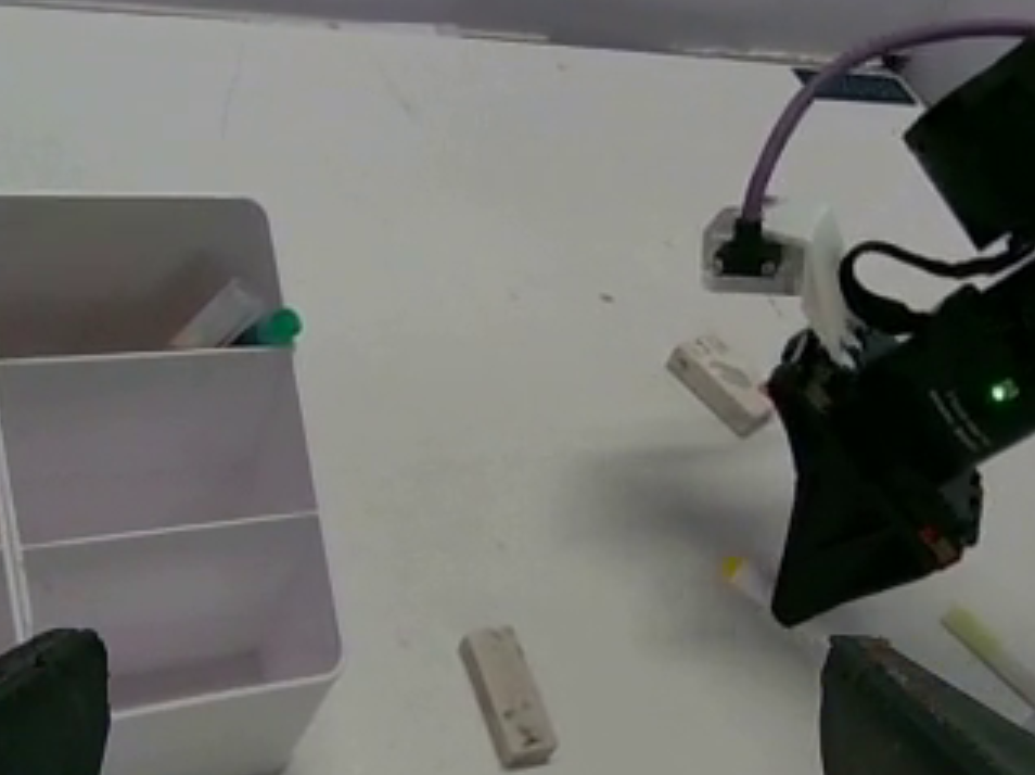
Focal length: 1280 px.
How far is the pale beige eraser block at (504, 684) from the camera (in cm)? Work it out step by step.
Physical span ≈ 5.7 cm
Edge pixels: (484, 629), (533, 763)
Span in the image = sqrt((533 - 484)^2 + (763 - 629)^2) = 143 px
Depth = focal length * physical span / span in the image = 1280 * 5.7 / 143 = 51.0 cm
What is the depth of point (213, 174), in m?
0.623
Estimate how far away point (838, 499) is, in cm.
51.2
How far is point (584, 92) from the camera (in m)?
0.788
